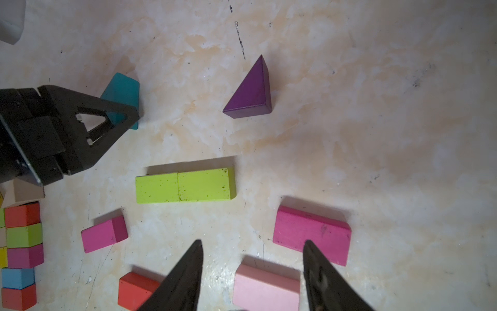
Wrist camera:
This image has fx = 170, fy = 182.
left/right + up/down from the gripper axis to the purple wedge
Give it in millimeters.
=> Right by 1 millimeter and up by 65 millimeters.
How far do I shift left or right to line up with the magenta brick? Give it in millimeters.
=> Right by 52 millimeters.
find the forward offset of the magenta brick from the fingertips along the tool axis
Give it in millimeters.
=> 41 millimeters.
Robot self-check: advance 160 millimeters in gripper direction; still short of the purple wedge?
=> No.
